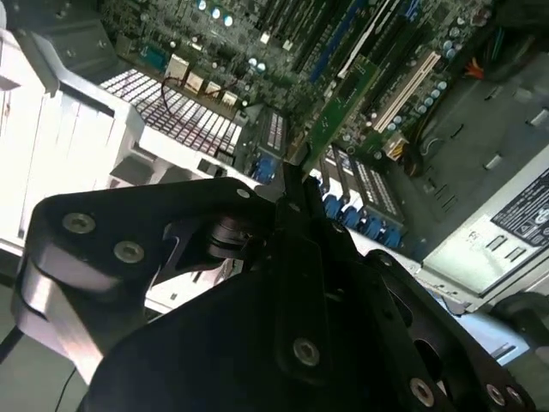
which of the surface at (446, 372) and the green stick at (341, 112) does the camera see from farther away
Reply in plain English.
Of the surface at (446, 372) and the green stick at (341, 112), the camera is farther from the green stick at (341, 112).
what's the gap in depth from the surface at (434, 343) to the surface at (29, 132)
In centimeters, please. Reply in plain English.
The depth of the surface at (29, 132) minus the depth of the surface at (434, 343) comes out to 30.4 cm.
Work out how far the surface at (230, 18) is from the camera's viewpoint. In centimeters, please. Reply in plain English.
The distance from the camera to the surface at (230, 18) is 30.2 cm.
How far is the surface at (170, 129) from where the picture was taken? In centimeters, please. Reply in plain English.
The surface at (170, 129) sits 22.7 cm from the camera.
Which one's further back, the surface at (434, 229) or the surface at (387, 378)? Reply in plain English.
Between the surface at (434, 229) and the surface at (387, 378), the more distant from the lens is the surface at (434, 229).
